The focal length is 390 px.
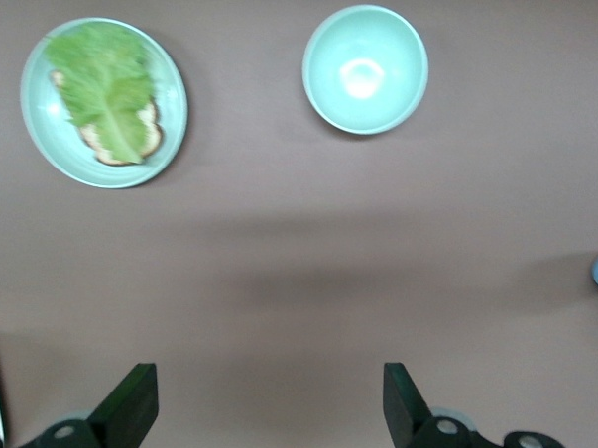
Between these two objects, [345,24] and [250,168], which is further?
[250,168]

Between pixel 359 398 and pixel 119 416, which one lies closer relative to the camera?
pixel 119 416

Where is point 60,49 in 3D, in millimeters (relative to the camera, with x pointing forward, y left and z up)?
(445, 279, 205)

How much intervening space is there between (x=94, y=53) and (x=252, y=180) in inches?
9.36

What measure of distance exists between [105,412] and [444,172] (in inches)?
18.65

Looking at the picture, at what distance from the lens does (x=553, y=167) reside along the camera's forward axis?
0.496 metres

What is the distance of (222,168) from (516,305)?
0.443 metres

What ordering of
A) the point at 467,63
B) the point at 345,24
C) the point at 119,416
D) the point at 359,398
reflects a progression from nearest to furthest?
the point at 119,416 < the point at 345,24 < the point at 467,63 < the point at 359,398

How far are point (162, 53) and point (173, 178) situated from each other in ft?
0.501

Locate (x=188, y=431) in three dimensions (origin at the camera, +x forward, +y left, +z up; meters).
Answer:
(0.575, 0.167, -0.315)

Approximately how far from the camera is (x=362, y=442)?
1.884ft

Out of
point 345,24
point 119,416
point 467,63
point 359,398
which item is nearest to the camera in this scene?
point 119,416

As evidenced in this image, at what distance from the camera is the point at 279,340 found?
545 mm

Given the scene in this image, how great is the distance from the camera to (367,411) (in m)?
0.564

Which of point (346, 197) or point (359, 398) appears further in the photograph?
point (359, 398)

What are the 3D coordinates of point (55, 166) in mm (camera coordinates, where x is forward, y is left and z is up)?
(504, 324, 77)

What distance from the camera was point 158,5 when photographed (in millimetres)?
467

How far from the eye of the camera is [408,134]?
0.491 meters

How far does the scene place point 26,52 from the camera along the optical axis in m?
0.479

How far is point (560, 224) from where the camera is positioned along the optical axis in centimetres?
51.0

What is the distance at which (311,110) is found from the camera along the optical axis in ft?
1.599

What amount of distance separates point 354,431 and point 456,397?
0.158 metres

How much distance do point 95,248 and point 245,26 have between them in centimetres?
35.4
